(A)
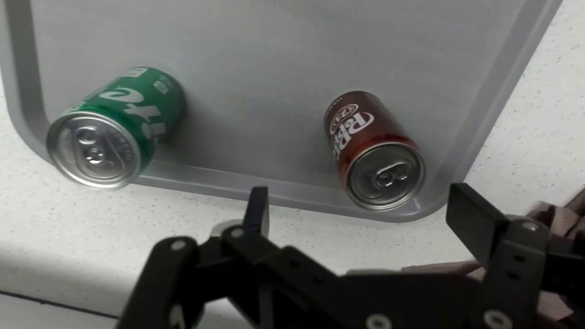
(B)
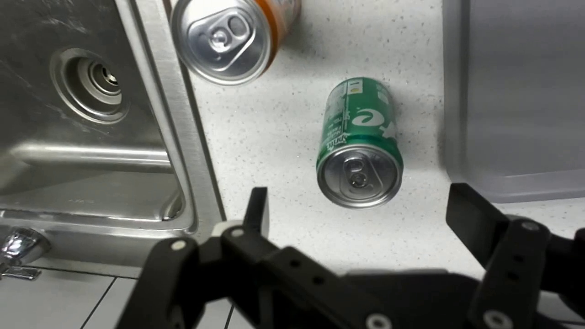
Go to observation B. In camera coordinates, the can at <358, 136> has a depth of 20.6 cm.
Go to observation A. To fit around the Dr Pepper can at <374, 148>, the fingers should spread 5.0 cm.
